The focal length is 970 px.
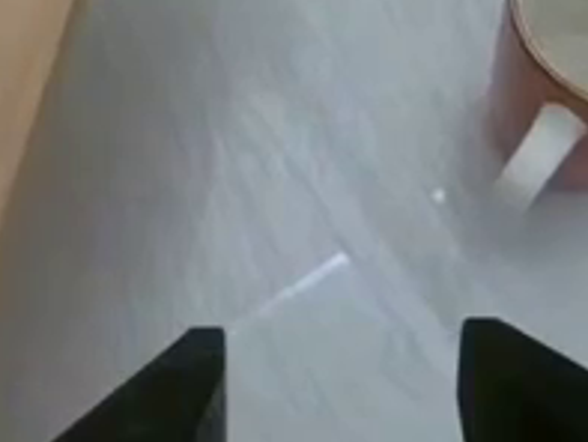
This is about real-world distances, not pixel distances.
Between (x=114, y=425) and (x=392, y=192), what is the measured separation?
1.222 feet

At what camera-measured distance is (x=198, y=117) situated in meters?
0.46

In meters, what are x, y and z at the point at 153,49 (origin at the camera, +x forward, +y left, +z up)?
(0.472, 0.070, 0.085)

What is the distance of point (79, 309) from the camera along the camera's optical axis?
0.44 m

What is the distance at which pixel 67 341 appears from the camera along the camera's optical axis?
1.424 feet

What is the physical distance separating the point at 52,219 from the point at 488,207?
0.20 meters

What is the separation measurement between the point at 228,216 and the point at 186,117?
0.176 feet

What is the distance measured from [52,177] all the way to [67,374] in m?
0.09

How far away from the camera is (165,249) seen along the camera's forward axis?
44.3 centimetres

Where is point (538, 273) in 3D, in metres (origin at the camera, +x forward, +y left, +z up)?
(0.430, -0.106, -0.023)

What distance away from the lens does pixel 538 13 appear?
335 millimetres

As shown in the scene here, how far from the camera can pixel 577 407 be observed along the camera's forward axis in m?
0.08

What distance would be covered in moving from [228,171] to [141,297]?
71mm

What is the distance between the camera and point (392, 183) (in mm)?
446

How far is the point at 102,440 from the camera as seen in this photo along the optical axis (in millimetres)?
74

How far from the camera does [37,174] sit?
457mm

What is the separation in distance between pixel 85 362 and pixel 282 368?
3.49 inches

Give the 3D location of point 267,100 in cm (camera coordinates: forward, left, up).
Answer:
(46.1, 1.4, 5.8)
